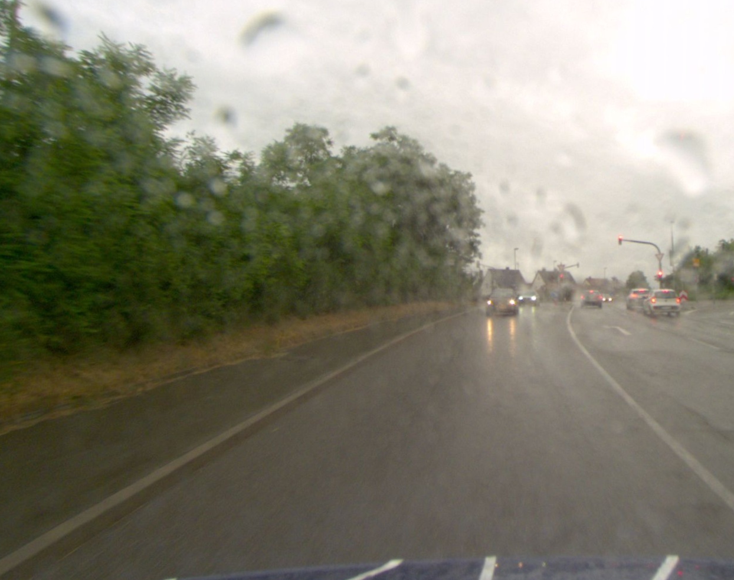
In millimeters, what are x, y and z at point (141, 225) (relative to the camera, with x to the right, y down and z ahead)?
(-3515, -1063, 10005)

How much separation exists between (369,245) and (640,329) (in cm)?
1173

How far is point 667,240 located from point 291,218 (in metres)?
38.4

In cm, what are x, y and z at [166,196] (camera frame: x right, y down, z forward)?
(-360, -178, 1143)

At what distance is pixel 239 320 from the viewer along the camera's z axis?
13146mm

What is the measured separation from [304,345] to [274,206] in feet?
12.6

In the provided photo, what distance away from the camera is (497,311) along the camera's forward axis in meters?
30.0

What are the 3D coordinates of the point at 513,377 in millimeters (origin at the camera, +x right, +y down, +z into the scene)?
(2634, 1560, 9160)

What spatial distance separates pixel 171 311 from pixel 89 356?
2049 millimetres

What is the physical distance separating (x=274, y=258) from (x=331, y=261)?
6.83 metres

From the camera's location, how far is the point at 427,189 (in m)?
31.2

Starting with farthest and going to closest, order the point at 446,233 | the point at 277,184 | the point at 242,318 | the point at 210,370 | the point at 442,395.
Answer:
the point at 446,233
the point at 277,184
the point at 242,318
the point at 210,370
the point at 442,395

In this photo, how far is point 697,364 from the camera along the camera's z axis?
375 inches

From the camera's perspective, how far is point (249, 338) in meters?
13.3

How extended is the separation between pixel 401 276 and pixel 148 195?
20441mm

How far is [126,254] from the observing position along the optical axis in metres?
9.84

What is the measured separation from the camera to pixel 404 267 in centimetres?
2978

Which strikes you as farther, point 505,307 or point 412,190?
point 412,190

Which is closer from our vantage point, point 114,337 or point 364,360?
point 114,337

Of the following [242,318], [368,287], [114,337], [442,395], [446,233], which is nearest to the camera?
[442,395]

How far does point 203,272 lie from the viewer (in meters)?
11.2

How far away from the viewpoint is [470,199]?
43.3 meters

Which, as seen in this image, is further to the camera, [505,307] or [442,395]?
[505,307]
